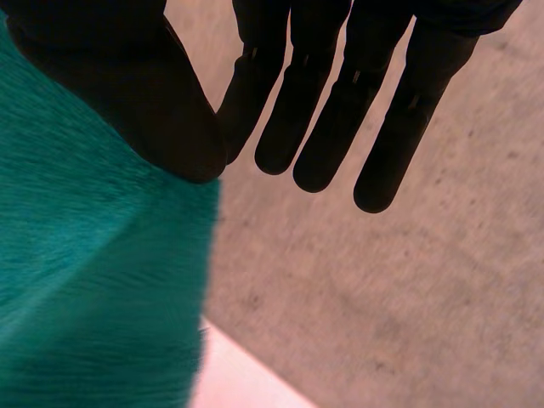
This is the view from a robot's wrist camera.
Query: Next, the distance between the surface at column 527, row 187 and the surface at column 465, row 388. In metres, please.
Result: 0.276 m
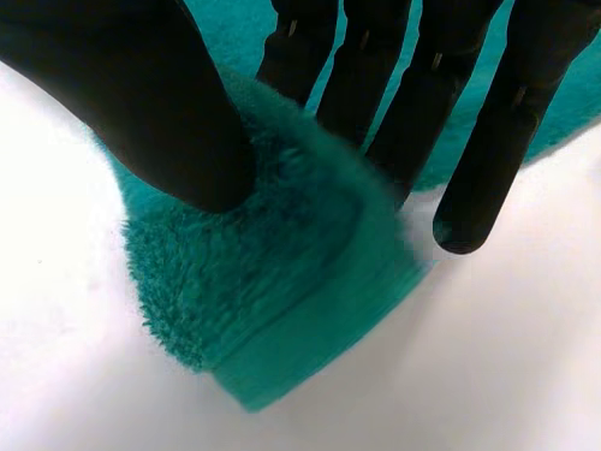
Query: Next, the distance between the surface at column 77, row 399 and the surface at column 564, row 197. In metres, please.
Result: 0.228 m
